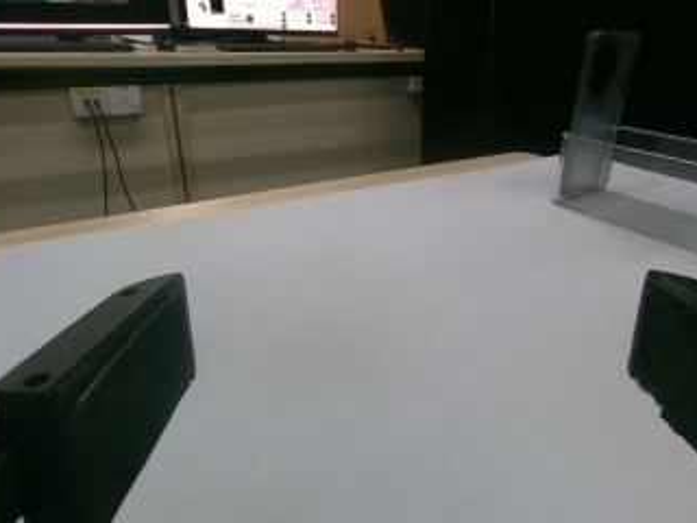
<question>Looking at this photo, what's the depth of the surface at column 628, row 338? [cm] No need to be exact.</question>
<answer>The surface at column 628, row 338 sits about 28 centimeters away.</answer>
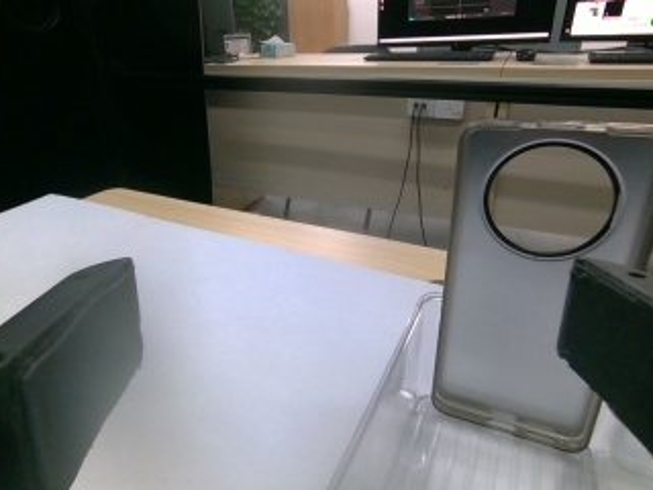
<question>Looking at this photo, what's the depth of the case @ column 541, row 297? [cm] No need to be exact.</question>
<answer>The case @ column 541, row 297 sits about 22 centimeters away.</answer>
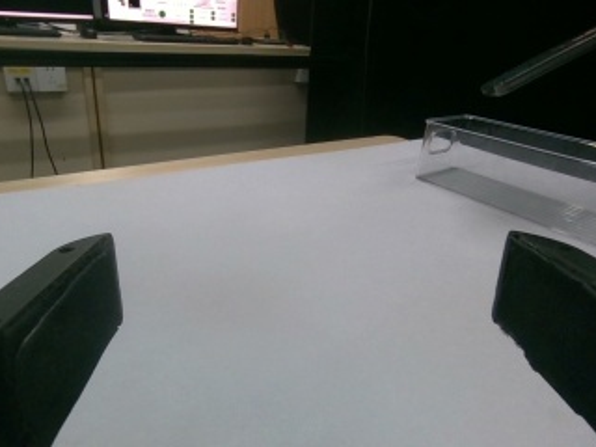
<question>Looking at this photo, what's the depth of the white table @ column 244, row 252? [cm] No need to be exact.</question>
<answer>The white table @ column 244, row 252 sits about 32 centimeters away.</answer>
